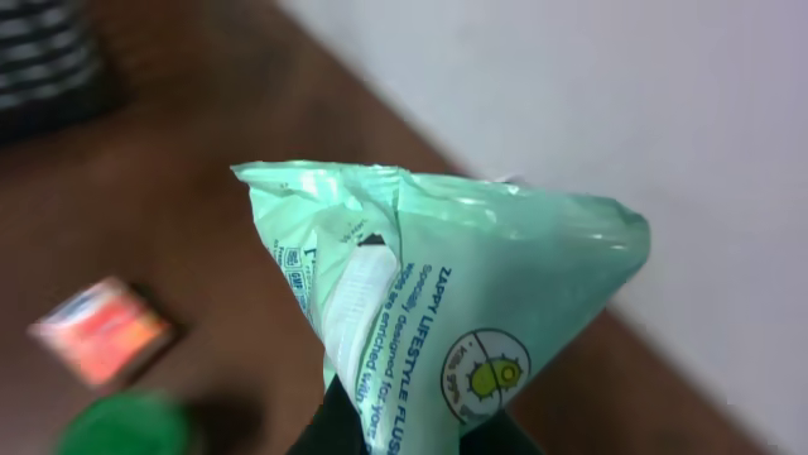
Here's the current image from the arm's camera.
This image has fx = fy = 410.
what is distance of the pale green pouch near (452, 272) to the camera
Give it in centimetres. about 6.4 cm
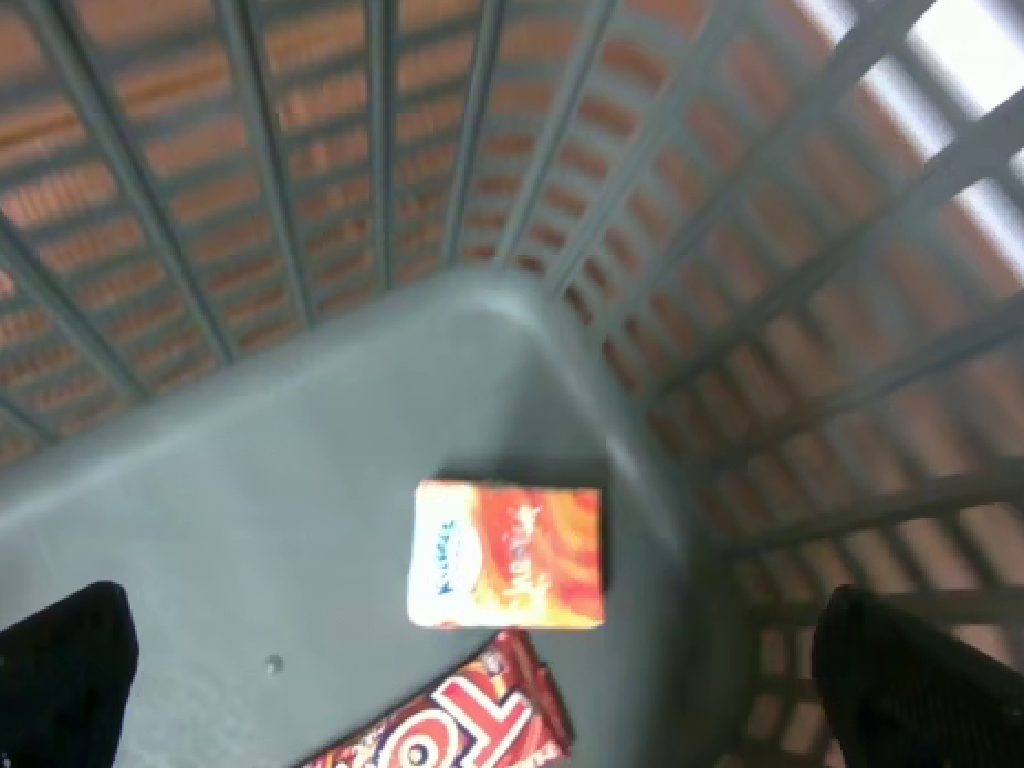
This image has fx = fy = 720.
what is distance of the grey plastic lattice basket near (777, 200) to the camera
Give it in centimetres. about 20.4 cm
